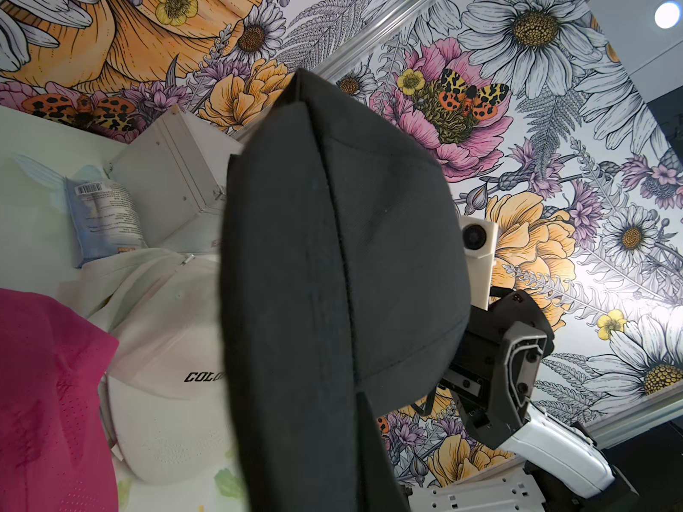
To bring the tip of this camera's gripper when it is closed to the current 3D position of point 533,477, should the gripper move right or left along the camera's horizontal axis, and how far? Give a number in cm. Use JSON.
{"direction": "right", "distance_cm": 28.8}

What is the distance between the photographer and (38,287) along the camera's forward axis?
1.039 feet

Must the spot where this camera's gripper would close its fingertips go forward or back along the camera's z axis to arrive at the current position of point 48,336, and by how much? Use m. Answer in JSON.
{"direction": "forward", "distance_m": 0.128}

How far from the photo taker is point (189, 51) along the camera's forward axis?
1.561 feet

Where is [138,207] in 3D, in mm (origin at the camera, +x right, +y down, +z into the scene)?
(-312, -71, 452)

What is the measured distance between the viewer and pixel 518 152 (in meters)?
0.66

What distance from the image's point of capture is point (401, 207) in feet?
0.33

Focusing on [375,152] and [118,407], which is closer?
[375,152]

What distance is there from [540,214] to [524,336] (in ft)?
1.87

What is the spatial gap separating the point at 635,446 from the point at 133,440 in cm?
102.0

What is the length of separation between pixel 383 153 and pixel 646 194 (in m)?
0.85

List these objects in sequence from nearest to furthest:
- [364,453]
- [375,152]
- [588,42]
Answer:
[364,453]
[375,152]
[588,42]

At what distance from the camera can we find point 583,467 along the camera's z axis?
0.37 m

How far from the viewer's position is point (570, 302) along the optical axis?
66.4 centimetres

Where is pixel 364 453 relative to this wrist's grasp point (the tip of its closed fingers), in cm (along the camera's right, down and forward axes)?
(0.2, -0.3, -2.6)

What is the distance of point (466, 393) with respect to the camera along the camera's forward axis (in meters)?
0.24

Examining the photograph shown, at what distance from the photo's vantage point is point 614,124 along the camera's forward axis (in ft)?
2.02

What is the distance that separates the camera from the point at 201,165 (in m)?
0.43

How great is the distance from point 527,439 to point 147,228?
0.59 metres

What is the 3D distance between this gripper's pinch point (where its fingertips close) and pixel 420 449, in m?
0.82

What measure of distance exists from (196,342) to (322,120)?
314 mm

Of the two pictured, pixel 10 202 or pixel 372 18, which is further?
pixel 372 18

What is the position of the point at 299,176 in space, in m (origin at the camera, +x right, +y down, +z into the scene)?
(-0.011, -0.020, 0.077)

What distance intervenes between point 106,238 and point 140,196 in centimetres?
9.2

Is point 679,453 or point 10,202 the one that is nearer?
point 10,202

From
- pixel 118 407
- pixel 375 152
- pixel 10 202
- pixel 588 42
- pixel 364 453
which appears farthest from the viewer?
pixel 588 42

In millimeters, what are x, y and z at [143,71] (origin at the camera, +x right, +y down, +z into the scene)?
(-316, -278, 464)
